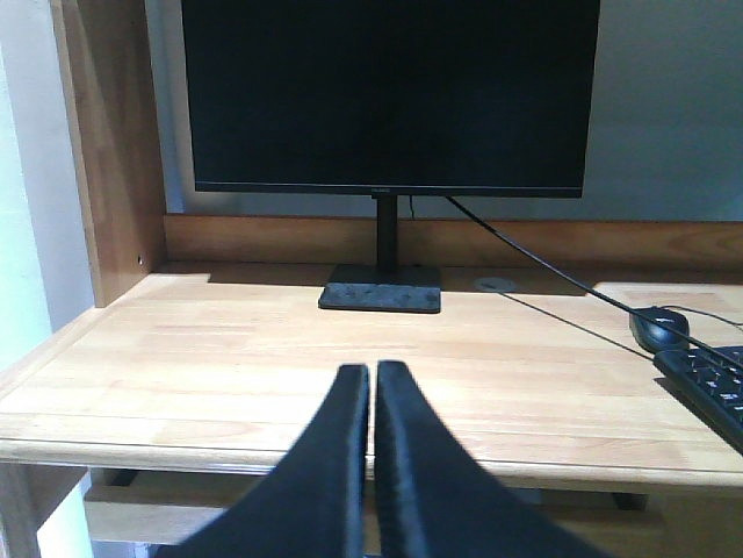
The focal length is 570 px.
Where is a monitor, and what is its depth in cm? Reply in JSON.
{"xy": [389, 94], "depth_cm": 73.1}
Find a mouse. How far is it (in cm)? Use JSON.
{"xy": [658, 329], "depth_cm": 68.1}
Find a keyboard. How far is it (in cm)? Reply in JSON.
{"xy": [708, 390], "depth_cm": 53.7}
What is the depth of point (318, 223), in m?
0.953
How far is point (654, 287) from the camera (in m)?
0.872
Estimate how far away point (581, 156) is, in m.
0.736
